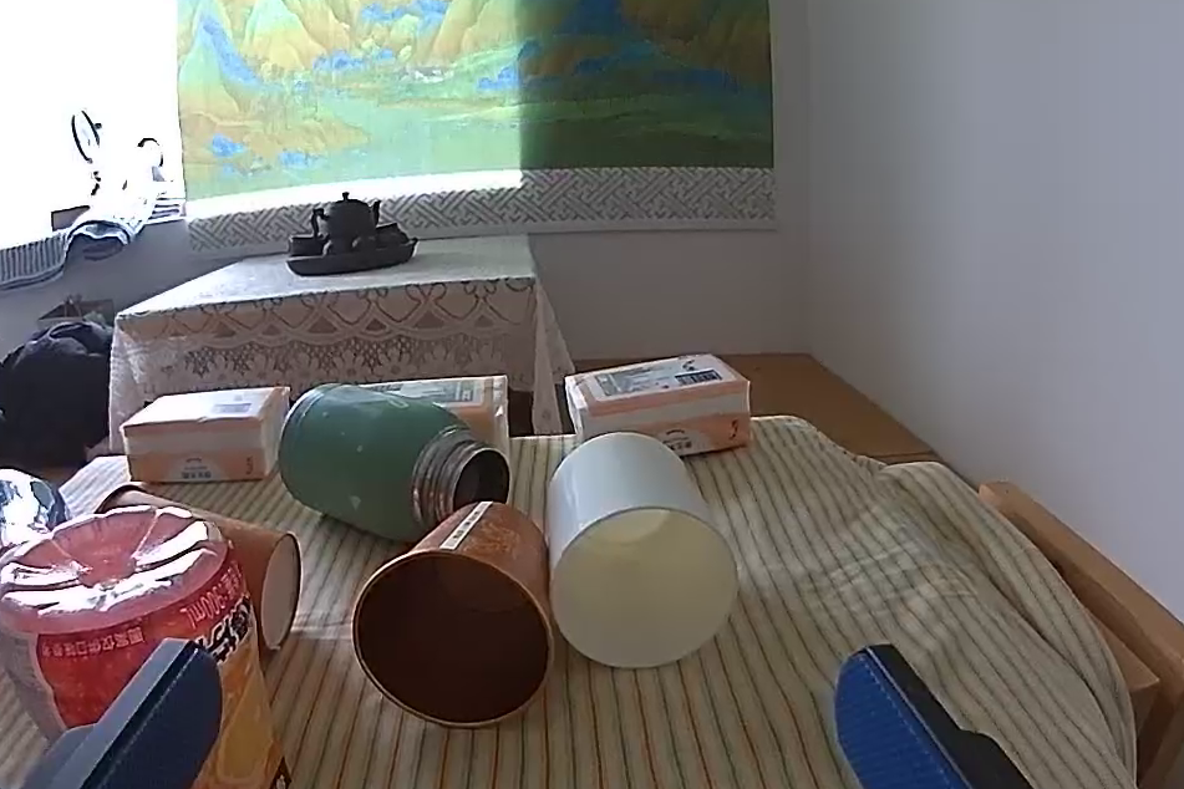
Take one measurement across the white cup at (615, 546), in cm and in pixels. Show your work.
Real size ≈ 7.0 cm
Edges: (548, 552), (727, 537)
Size in pixels = √((727 - 548)² + (552 - 537)²) = 180 px
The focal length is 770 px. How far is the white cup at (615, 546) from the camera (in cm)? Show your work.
Depth = focal length × real size / size in pixels = 770 × 7.0 / 180 = 29.9 cm
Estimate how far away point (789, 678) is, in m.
0.29
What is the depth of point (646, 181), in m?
1.79
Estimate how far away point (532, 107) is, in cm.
172.2
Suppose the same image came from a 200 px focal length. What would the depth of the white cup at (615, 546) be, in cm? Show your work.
Depth = focal length × real size / size in pixels = 200 × 7.0 / 180 = 7.8 cm
